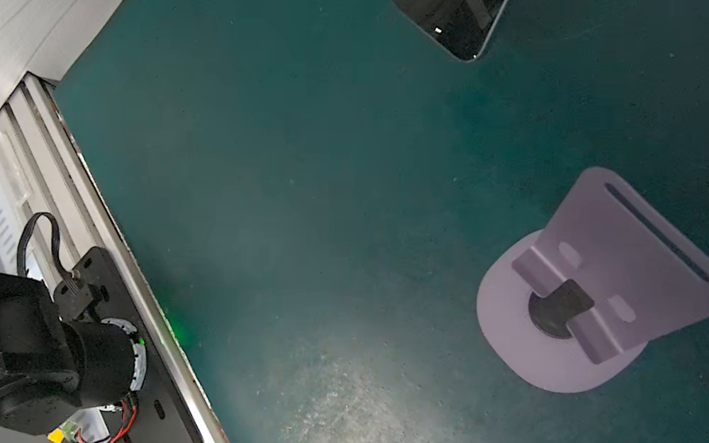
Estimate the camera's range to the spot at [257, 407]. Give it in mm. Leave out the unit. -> 331
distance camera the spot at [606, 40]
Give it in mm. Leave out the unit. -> 315
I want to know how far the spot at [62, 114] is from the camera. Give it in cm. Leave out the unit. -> 46.2
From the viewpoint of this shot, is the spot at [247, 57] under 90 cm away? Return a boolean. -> True
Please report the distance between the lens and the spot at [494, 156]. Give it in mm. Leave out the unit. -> 320
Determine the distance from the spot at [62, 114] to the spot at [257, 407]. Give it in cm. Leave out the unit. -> 35.1
